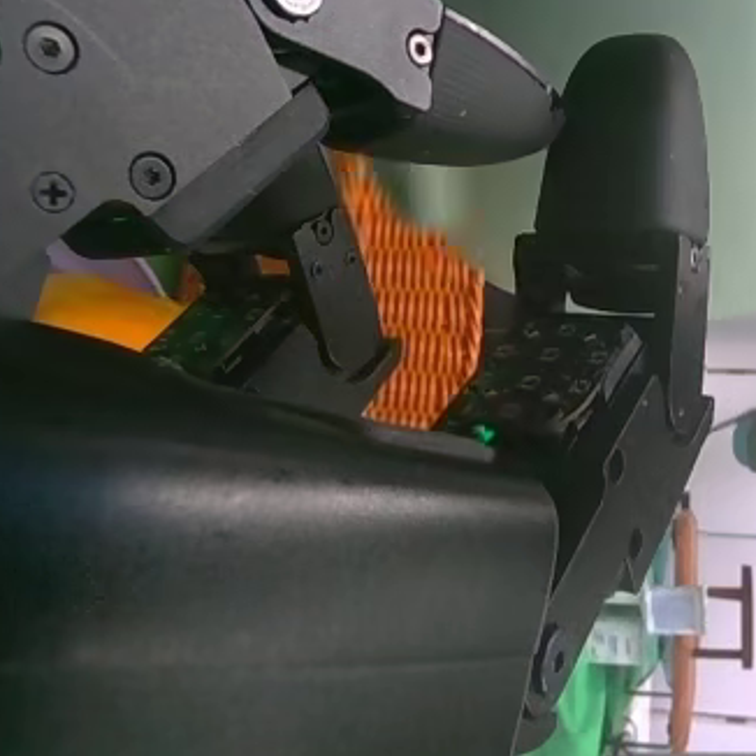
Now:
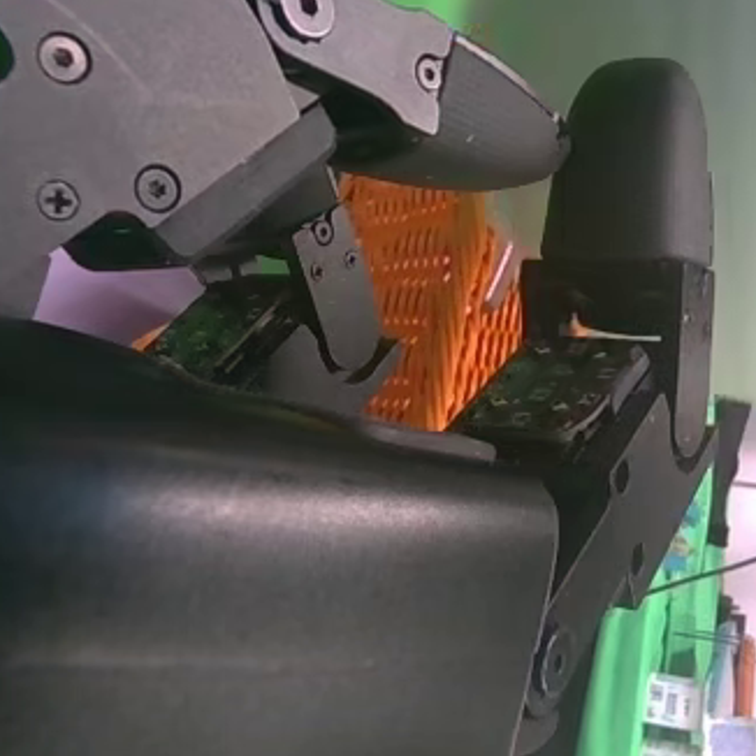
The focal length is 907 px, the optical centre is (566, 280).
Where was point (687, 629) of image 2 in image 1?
hidden
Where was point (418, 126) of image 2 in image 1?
moved
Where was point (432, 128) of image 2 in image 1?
moved
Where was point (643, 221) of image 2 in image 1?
moved
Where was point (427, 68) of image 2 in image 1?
moved
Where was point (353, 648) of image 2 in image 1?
on the gripper
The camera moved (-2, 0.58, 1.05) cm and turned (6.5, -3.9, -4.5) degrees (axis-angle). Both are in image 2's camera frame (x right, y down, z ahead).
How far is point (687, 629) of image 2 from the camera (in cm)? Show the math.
Same point in image 1: hidden, so can't triangulate
Estimated depth ~ 111.4 cm
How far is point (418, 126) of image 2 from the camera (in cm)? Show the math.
Same point in image 1: it moved, so can't triangulate
Estimated depth ~ 13.2 cm
